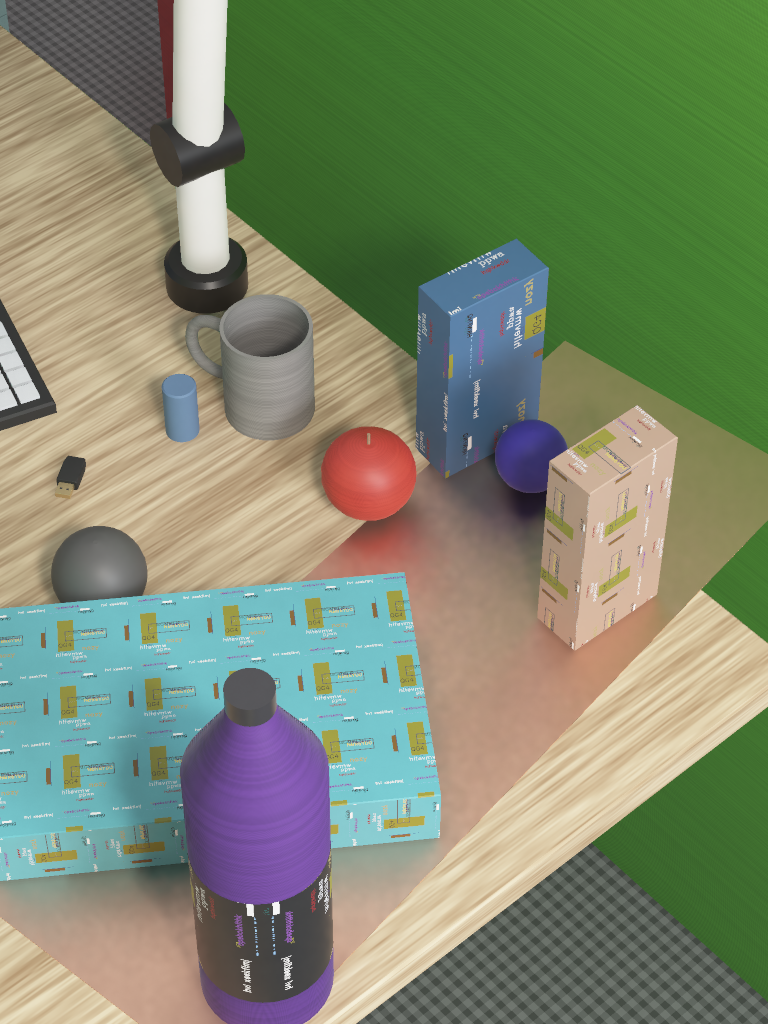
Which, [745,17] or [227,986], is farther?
[745,17]

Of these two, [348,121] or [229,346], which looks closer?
[229,346]

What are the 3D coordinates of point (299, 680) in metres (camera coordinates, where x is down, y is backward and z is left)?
(0.118, -1.747, 0.059)

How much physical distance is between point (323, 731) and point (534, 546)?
0.880ft

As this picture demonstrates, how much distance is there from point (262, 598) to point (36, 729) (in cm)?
19.1

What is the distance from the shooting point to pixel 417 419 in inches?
76.23

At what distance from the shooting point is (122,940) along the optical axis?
1667mm

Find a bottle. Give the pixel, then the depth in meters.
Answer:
(259, 858), 1.468 meters

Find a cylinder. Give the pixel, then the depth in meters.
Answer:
[180,407], 1.937 meters

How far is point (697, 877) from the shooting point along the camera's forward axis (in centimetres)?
266.6

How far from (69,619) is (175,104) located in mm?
417

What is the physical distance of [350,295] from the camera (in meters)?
2.607

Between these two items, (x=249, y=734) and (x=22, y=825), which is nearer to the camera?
(x=249, y=734)

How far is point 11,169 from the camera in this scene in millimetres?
2183

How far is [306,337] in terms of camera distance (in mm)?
1918

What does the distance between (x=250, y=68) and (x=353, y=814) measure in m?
1.070

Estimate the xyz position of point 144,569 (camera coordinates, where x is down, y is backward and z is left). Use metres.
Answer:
(0.042, -1.825, 0.175)

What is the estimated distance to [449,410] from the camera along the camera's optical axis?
1.886 metres

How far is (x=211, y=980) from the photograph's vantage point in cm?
160.0
